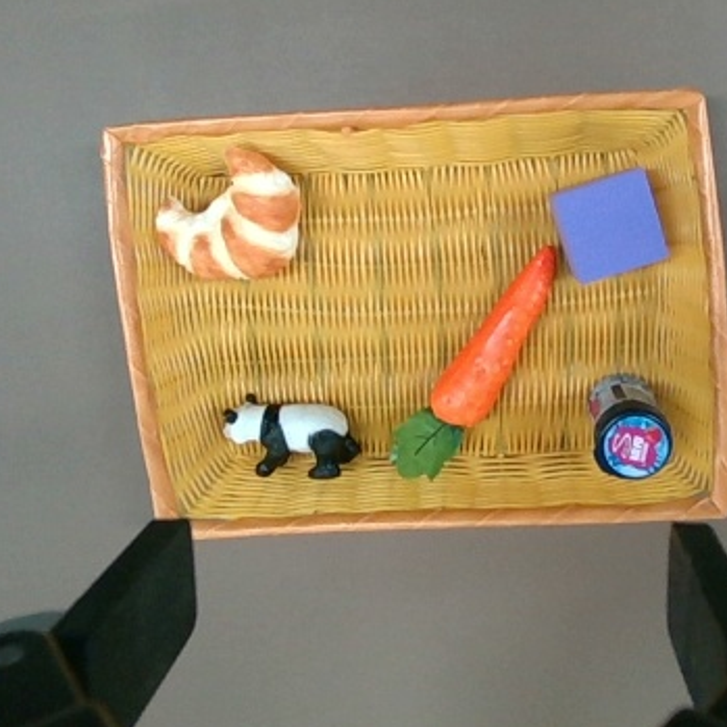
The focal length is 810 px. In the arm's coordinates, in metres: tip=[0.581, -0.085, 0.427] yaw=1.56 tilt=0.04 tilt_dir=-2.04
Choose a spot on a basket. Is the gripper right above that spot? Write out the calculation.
Basket: at (425, 198)
Spot straight below the gripper: (488, 313)
Gap right in the image ~ -0.045 m
Gap up in the image ~ 0.082 m
Image right, in the arm's axes = (cos(yaw), sin(yaw)) = (cos(1.56), sin(1.56)) = (0.011, 1.000)
Image up, in the arm's axes = (-sin(yaw), cos(yaw)) = (-1.000, 0.011)
Move = gap right * image right + gap up * image up = -0.045 * (0.011, 1.000) + 0.082 * (-1.000, 0.011) = (-0.082, -0.044) m
Goal = tip + move = (0.581, -0.085) + (-0.082, -0.044) = (0.499, -0.129) m
Length of the move = sqrt((-0.082)**2 + (-0.044)**2) = 0.093 m
Lined up (within 0.02 m)? 0.093 >= 0.02, so no
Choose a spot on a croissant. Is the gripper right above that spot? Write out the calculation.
Croissant: at (246, 234)
Spot straight below the gripper: (488, 313)
Gap right in the image ~ -0.161 m
Gap up in the image ~ 0.059 m
Image right, in the arm's axes = (cos(yaw), sin(yaw)) = (cos(1.56), sin(1.56)) = (0.011, 1.000)
Image up, in the arm's axes = (-sin(yaw), cos(yaw)) = (-1.000, 0.011)
Move = gap right * image right + gap up * image up = -0.161 * (0.011, 1.000) + 0.059 * (-1.000, 0.011) = (-0.061, -0.160) m
Goal = tip + move = (0.581, -0.085) + (-0.061, -0.160) = (0.520, -0.245) m
Length of the move = sqrt((-0.061)**2 + (-0.160)**2) = 0.171 m
Lined up (within 0.02 m)? 0.171 >= 0.02, so no
